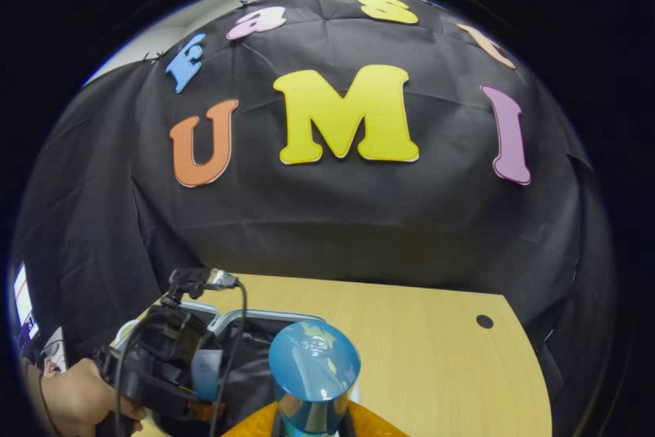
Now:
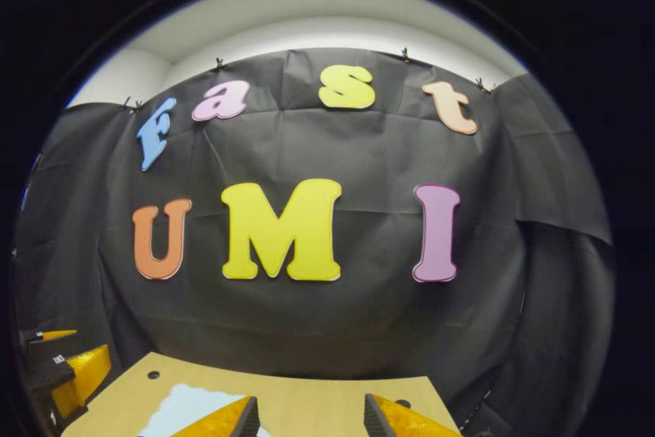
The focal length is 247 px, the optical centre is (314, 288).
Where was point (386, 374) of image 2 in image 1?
[463, 287]
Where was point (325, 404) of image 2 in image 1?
[404, 310]
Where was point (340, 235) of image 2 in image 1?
[413, 117]
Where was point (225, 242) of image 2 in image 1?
[282, 127]
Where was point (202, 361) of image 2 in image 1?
[255, 270]
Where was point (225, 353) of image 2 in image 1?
[284, 257]
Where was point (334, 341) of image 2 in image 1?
[412, 236]
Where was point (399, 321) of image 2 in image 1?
[482, 218]
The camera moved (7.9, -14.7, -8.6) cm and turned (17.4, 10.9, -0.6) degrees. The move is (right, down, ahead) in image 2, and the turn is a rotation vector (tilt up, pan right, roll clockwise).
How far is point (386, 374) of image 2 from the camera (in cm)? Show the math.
Match in image 1: (463, 287)
Lens distortion: too large to triangulate
Depth by eye ~ 78.7 cm
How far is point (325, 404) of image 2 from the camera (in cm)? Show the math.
Match in image 1: (404, 310)
Lens distortion: too large to triangulate
Depth by eye ~ 65.3 cm
